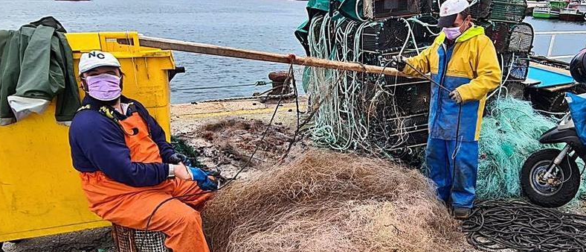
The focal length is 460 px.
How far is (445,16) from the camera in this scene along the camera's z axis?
3.16 meters

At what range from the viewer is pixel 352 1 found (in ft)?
13.8

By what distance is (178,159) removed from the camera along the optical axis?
2.74m

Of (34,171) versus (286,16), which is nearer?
(34,171)

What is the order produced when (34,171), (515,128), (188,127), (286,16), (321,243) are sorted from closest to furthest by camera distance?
(321,243)
(34,171)
(515,128)
(188,127)
(286,16)

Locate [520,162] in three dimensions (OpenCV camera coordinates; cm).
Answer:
(198, 32, 380)

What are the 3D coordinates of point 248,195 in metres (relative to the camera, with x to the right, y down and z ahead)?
(-0.28, 0.44, 2.96)

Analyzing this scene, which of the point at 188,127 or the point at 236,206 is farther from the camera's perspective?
the point at 188,127

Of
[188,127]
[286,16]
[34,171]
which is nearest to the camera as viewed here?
[34,171]

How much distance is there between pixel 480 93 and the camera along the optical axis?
3.08m

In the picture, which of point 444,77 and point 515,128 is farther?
point 515,128

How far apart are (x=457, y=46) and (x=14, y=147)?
9.29ft

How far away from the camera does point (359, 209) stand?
8.77 feet

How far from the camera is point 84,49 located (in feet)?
9.53

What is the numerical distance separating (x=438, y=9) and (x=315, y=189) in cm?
231

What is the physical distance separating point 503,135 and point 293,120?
2883 mm

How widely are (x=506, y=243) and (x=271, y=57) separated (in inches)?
79.3

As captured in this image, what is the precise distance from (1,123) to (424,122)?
3237mm

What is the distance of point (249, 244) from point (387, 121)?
2106 mm

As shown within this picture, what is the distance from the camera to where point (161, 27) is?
1390 inches

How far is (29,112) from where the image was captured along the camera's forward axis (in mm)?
2545

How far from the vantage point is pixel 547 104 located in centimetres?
555

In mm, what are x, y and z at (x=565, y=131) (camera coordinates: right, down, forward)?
(2085, 37, 3310)
